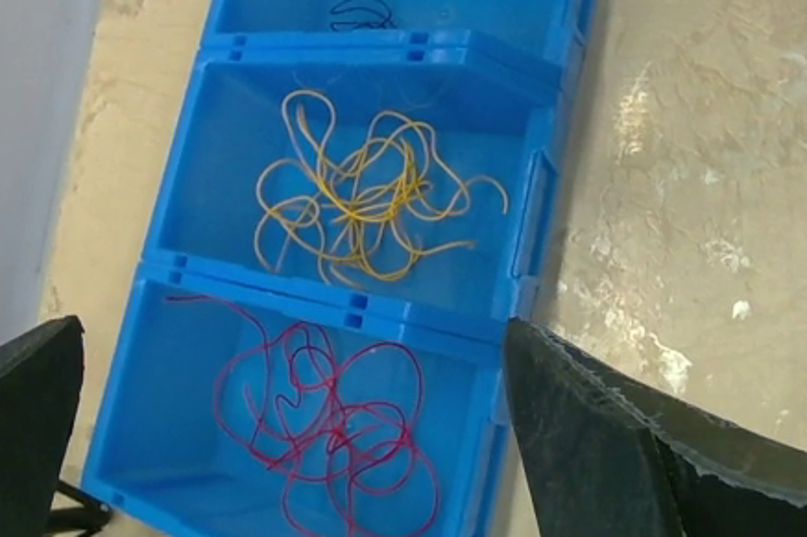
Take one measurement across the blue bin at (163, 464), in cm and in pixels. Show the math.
Actual size ≈ 24.8 cm
Edge pixels: (103, 410), (493, 500)
Size in the image = √((493 − 103)² + (500 − 410)²) = 400 px
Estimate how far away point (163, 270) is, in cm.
46.7
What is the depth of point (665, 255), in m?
0.42
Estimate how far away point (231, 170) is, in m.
0.52
